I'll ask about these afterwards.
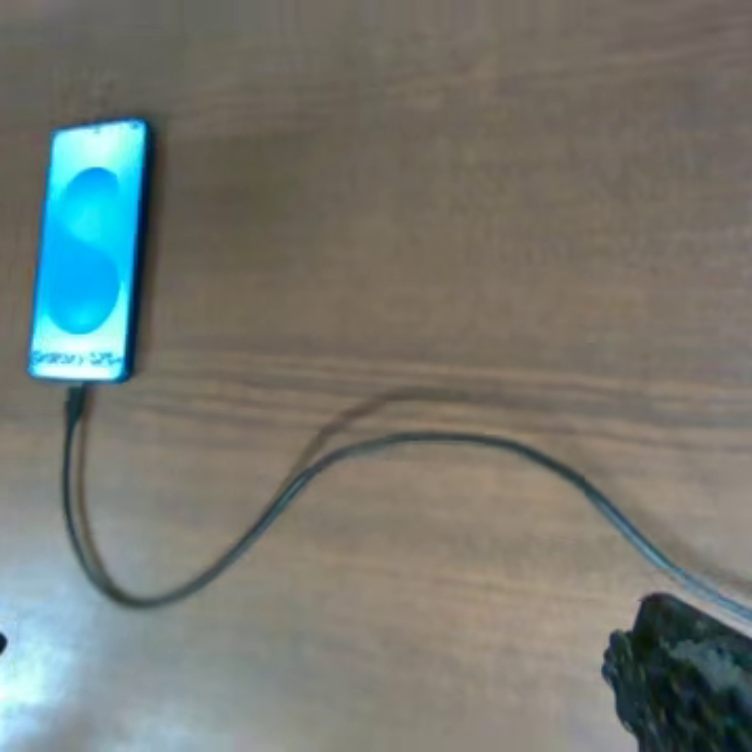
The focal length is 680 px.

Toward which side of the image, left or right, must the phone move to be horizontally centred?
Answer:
right
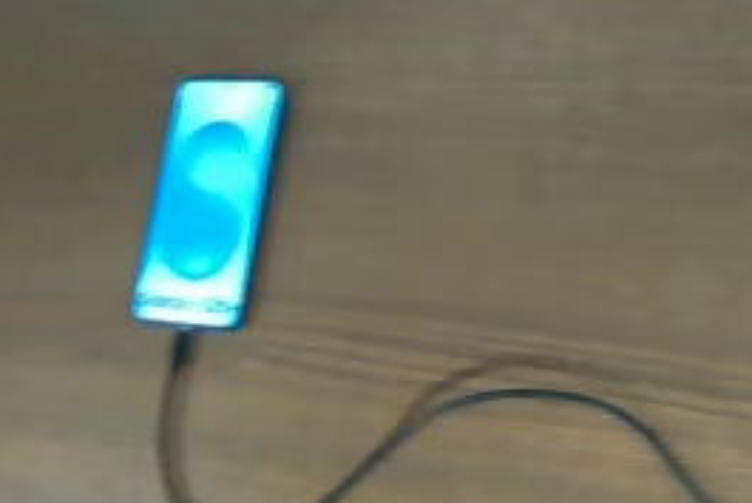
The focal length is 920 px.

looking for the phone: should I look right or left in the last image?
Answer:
left
